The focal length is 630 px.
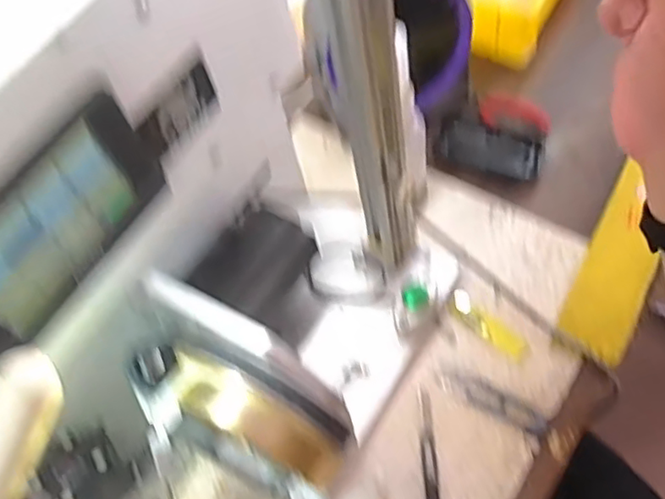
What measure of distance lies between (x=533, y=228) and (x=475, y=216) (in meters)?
0.06

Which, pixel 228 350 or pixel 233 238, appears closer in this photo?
pixel 228 350

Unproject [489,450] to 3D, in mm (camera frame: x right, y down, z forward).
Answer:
(133, 170, 505)

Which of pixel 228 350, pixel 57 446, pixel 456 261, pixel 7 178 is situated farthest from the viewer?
pixel 456 261

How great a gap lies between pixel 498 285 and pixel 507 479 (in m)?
0.18

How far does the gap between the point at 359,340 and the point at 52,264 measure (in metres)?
0.28

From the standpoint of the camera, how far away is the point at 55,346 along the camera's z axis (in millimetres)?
379

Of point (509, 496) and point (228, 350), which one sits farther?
point (509, 496)

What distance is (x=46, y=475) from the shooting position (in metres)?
0.44

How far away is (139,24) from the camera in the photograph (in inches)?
13.46

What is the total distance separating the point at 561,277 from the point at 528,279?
0.03 metres

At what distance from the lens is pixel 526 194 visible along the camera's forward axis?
64.8cm

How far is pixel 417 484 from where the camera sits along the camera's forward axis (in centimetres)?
49.7

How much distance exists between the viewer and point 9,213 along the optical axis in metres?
0.32

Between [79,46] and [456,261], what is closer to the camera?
[79,46]

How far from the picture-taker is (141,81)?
355 millimetres

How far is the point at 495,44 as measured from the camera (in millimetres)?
722

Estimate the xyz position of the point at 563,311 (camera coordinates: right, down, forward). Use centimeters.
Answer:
(20.9, 5.6, 54.6)

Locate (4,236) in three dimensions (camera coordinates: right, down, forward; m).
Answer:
(-0.153, -0.004, 0.321)

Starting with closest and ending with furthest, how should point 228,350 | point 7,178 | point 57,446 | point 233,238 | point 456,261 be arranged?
point 7,178, point 228,350, point 57,446, point 233,238, point 456,261

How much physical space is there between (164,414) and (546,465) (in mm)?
311

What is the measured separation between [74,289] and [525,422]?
14.18 inches

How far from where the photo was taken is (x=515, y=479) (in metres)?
0.49
